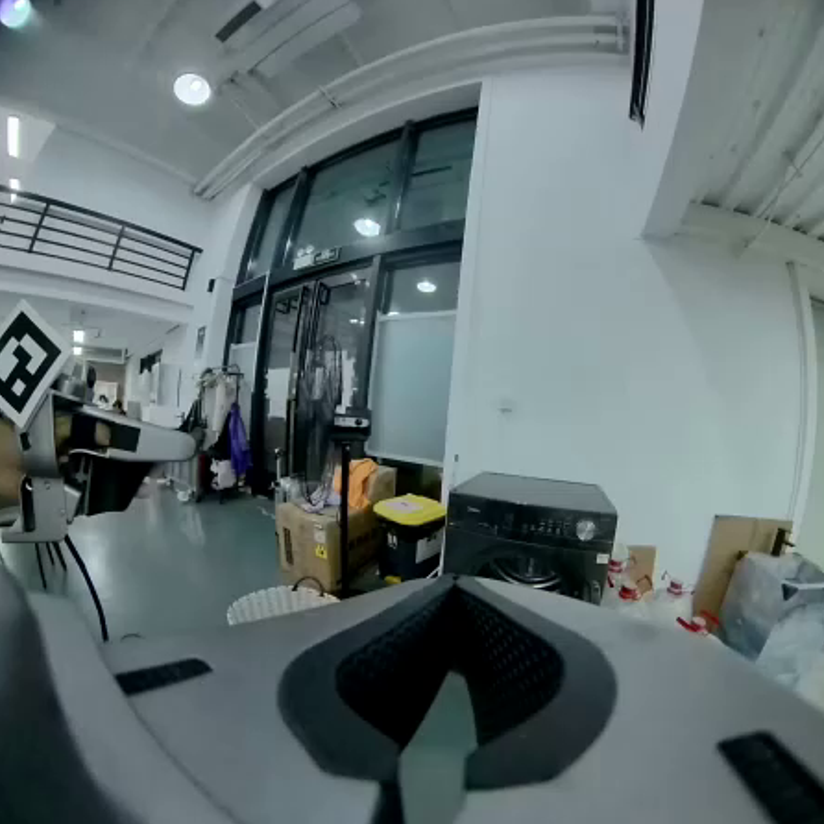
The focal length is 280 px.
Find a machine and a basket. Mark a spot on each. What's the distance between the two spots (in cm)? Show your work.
Machine: pixel (529, 523), depth ~ 89.5 cm
Basket: pixel (285, 606), depth ~ 91.0 cm
Difference in the image plane ~ 99.0 cm
Depth difference = 91.0 - 89.5 = 1.5 cm
Distance = sqrt(difference in the image plane**2 + depth difference**2) = sqrt(99.0**2 + 1.5**2) = 99.0 cm
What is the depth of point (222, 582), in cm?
135.7
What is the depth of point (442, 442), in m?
2.170
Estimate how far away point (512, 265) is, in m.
1.565
